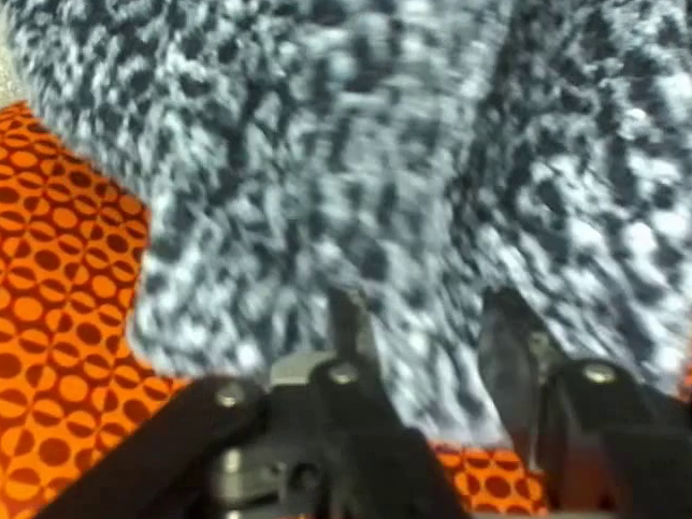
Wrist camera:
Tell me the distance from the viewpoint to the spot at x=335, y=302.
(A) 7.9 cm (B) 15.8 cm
B

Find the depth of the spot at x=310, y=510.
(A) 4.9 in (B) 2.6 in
A

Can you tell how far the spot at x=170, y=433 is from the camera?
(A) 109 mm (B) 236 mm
A

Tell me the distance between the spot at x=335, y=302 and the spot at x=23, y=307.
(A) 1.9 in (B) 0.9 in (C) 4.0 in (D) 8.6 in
D

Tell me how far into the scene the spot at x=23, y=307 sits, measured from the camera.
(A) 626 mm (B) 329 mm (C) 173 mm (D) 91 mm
B

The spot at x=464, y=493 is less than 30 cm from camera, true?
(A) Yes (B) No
B

